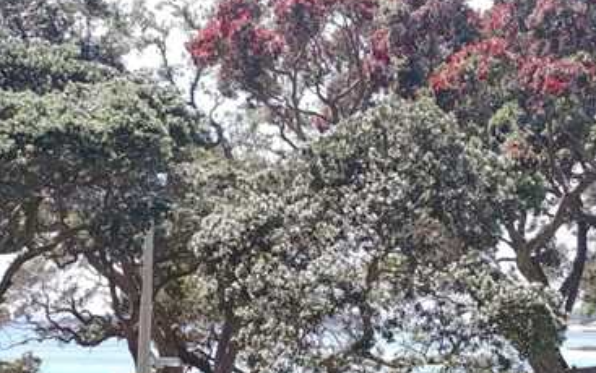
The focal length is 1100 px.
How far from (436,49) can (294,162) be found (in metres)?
15.4

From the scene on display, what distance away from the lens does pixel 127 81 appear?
1812 centimetres

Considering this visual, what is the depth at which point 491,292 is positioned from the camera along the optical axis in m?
14.2

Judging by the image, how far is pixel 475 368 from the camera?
14.2 m

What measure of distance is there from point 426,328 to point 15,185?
696 cm

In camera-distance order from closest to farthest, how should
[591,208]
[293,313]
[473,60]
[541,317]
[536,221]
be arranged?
[293,313], [541,317], [473,60], [536,221], [591,208]

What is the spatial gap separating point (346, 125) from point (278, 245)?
89.9 inches

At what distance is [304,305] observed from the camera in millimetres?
12858

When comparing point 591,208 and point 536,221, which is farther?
point 591,208

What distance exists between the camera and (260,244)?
45.4ft

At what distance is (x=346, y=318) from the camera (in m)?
13.0

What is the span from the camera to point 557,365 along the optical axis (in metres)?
27.3

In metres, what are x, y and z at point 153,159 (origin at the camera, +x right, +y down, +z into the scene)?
(-2.25, -0.41, 17.32)

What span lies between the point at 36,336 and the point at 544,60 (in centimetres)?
2224

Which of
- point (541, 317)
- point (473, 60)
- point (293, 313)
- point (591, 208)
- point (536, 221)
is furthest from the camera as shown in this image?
point (591, 208)

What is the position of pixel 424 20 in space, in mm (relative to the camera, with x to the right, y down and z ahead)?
(3403, -4450, 29406)

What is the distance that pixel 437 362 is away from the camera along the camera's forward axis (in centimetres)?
1377

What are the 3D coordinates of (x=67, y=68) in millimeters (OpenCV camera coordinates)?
(-3851, -1964, 18740)

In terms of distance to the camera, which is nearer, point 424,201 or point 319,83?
point 424,201

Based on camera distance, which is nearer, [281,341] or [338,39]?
[281,341]

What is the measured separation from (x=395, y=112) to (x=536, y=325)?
3.61 meters

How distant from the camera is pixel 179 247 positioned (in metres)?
30.6

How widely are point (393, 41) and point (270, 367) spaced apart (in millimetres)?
17771
